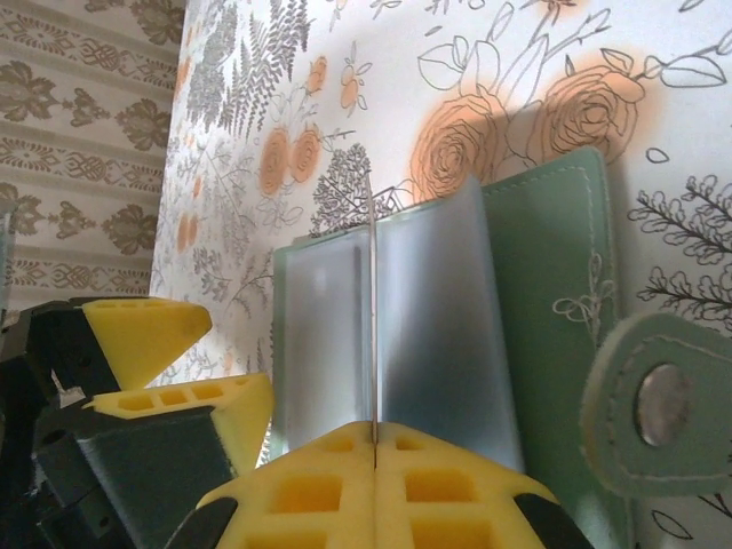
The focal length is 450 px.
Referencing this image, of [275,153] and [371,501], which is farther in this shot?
[275,153]

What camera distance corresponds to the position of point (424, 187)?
14.7 cm

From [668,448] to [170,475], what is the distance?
0.134 meters

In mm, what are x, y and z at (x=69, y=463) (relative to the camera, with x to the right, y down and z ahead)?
(-85, 54, 126)

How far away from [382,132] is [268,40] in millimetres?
165

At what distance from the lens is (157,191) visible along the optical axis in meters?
0.612

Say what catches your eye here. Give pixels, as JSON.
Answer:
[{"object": "credit card", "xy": [373, 309]}]

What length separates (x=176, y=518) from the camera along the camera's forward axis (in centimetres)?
14.1

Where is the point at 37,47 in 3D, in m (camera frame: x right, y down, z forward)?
(-0.387, -0.264, 0.515)

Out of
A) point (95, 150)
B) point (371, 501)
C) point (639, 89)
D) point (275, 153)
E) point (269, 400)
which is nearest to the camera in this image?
point (371, 501)

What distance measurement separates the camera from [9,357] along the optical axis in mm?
170

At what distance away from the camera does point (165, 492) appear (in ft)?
0.450

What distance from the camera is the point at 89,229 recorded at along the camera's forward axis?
1.873 feet

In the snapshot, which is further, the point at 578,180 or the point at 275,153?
the point at 275,153

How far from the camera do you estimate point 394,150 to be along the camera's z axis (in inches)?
6.40

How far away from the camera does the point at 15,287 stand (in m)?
0.534

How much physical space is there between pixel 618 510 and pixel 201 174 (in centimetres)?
38.8

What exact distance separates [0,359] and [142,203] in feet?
1.579
